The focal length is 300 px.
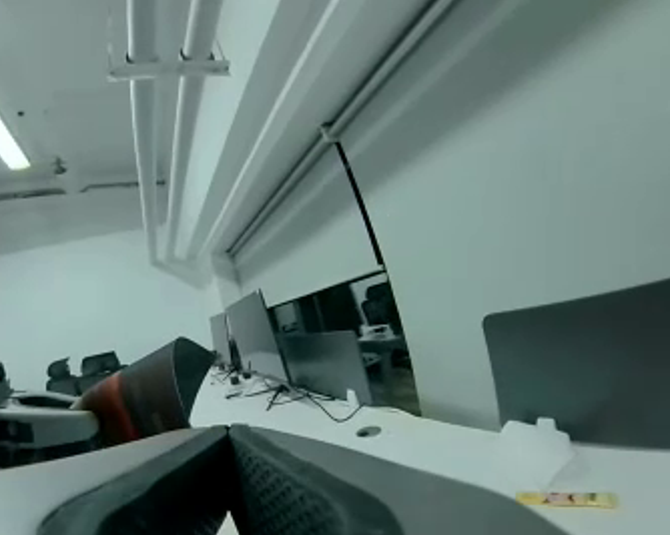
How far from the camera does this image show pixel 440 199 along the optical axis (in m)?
0.94

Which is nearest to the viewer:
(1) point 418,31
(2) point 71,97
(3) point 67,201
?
(1) point 418,31

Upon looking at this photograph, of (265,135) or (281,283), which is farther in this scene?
(281,283)

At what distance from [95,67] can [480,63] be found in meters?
2.58

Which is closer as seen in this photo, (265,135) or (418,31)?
(418,31)

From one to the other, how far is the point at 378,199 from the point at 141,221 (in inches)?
124.29

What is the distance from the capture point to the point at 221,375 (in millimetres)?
2056

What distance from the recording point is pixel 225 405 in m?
1.29

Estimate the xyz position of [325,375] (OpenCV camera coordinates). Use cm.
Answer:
(-2.0, 39.5, 109.4)

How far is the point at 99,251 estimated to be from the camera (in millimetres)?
2715

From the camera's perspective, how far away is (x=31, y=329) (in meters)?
2.04

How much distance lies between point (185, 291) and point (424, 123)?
9.890 feet

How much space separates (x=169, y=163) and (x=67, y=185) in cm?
134.0

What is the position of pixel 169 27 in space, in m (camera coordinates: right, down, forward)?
(-1.004, -1.718, 1.565)

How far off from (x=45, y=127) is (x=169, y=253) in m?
1.85

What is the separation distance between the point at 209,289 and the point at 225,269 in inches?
22.07

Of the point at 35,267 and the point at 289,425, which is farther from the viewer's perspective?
the point at 35,267

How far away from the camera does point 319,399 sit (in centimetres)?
112.0

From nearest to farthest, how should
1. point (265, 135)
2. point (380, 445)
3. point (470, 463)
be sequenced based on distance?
point (470, 463) < point (380, 445) < point (265, 135)

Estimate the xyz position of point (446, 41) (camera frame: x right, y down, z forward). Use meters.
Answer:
(0.349, -0.618, 0.768)

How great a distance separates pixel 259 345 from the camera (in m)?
1.20

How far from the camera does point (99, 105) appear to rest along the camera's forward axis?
1.97 metres

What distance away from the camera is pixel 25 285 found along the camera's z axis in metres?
2.13
